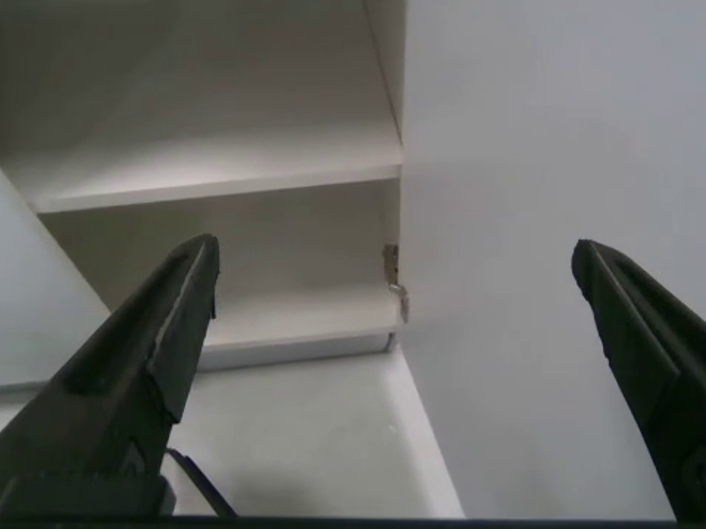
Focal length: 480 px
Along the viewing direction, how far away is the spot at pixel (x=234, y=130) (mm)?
533 mm.

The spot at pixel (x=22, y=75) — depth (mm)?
594 mm.

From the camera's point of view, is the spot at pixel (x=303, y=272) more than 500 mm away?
Yes.

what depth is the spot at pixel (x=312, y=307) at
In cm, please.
72.0 cm.

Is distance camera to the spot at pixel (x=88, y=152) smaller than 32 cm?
No.

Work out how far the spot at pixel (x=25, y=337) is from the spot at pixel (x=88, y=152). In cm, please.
29.8 cm.

